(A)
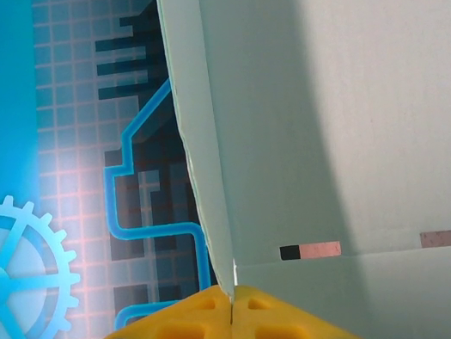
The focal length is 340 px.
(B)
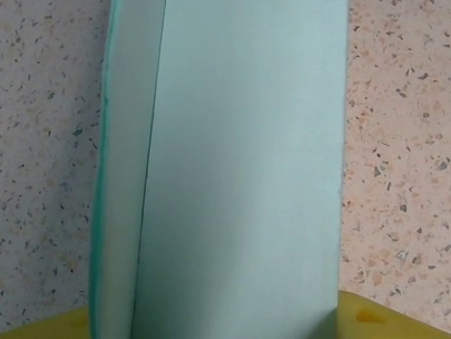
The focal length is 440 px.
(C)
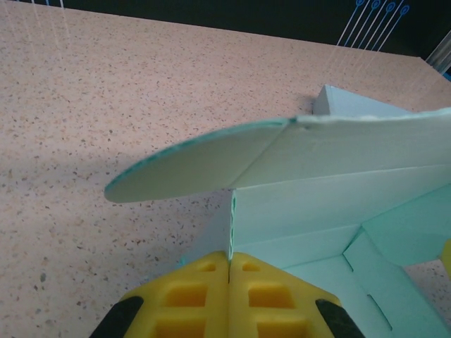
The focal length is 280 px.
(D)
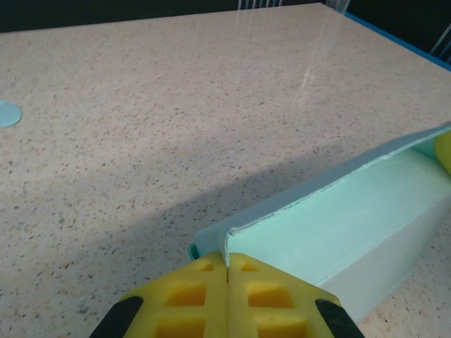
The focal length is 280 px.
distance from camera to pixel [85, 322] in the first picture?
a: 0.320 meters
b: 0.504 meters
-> b
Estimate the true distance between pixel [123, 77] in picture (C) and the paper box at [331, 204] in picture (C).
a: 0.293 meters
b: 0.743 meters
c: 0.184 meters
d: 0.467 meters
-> a
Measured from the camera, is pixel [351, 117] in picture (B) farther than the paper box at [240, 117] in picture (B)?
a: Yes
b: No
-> a
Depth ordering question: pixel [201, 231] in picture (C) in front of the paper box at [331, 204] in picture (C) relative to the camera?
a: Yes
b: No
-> b
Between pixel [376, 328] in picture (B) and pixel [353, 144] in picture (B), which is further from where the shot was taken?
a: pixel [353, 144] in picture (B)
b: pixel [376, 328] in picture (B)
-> a
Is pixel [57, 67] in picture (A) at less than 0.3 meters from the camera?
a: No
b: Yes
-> a
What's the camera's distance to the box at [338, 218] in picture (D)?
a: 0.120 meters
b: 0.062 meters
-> a
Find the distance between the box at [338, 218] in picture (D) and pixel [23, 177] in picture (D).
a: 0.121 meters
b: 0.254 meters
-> b
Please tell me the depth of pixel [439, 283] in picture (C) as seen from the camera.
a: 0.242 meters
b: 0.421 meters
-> a
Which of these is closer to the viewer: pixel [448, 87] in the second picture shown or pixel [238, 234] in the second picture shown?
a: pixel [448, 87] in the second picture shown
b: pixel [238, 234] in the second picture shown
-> b
